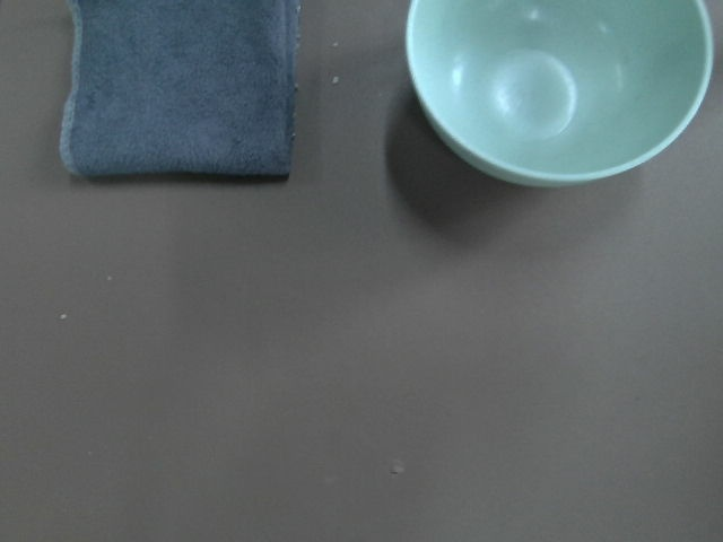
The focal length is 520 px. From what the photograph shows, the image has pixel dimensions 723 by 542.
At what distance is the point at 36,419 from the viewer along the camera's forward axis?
0.274 meters

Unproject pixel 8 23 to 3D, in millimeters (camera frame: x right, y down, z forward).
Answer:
(-212, -147, 310)

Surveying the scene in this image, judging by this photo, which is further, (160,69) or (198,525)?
(160,69)

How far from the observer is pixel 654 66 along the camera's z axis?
0.249 m

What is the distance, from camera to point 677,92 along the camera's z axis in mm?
236

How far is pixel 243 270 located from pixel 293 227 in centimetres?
3.5

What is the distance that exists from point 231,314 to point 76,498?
0.399 ft

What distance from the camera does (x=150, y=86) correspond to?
0.943 ft

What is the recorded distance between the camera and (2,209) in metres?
0.292

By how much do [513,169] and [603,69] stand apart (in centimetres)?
10.1

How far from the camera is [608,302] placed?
10.58 inches

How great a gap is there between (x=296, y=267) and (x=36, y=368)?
5.85 inches

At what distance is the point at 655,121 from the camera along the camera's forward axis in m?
0.238

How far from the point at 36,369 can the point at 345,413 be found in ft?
0.545

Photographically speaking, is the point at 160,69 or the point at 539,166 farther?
the point at 160,69

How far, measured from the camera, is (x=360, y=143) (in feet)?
0.943

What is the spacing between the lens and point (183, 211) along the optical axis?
287 mm

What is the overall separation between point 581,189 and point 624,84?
0.055 meters

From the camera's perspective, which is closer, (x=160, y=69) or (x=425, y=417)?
(x=425, y=417)

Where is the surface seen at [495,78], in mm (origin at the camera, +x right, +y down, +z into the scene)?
(71, -103, 281)

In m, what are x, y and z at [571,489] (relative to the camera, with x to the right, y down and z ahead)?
(0.102, 0.108, 0.256)
